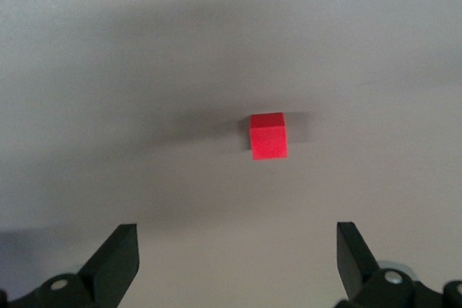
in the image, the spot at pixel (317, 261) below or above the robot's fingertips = below
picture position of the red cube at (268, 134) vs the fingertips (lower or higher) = higher
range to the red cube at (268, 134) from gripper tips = 17.2 centimeters
